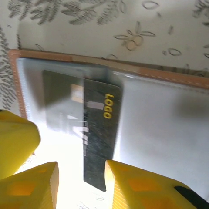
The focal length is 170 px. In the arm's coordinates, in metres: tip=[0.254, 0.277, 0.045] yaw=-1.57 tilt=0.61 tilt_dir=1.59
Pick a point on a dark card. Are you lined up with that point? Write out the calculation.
Dark card: pixel (101, 130)
Where the gripper would land if lowered vertically: (102, 145)
Error right in the picture ≈ -0.001 m
Error up in the picture ≈ 0.011 m
Picture right, in the arm's axes = (cos(yaw), sin(yaw)) = (cos(-1.57), sin(-1.57)) = (0.001, -1.000)
Picture up, in the arm's axes = (-sin(yaw), cos(yaw)) = (1.000, 0.001)
Move = error right * picture right + error up * picture up = -0.001 * (0.001, -1.000) + 0.011 * (1.000, 0.001) = (0.011, 0.001) m
Target = tip + move = (0.254, 0.277) + (0.011, 0.001) = (0.265, 0.278) m
Length of the move = sqrt(0.011^2 + 0.001^2) = 0.011 m
Lined up (within 0.02 m)? 0.011 < 0.02, so yes
